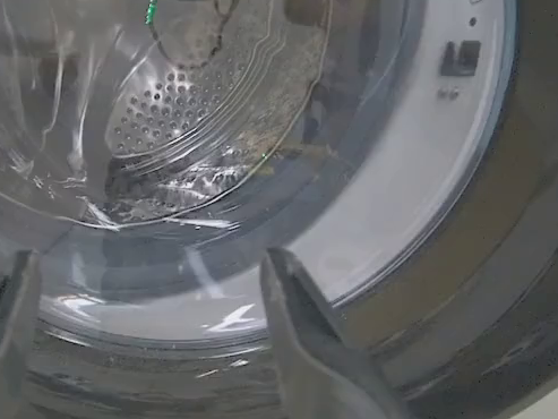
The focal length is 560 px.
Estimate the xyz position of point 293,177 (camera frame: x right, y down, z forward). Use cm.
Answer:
(0.8, -2.2, 39.3)

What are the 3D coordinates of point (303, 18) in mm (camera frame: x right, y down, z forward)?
(13, -116, 350)

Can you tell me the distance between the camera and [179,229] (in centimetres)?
37.5

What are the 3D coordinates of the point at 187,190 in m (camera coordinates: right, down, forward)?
(-0.063, -0.013, 0.374)

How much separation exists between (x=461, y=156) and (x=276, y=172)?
0.402ft

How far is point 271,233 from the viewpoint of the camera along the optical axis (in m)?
0.392

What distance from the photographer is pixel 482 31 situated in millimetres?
372

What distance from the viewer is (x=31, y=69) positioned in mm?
304

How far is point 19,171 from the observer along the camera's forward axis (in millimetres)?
320

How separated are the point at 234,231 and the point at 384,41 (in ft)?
0.499

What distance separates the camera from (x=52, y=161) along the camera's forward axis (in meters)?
0.331

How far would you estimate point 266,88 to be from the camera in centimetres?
36.7

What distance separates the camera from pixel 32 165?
0.323 metres

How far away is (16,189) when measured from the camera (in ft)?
1.054

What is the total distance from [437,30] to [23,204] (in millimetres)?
278

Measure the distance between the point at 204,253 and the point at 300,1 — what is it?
170 millimetres

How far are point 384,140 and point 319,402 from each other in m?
0.331
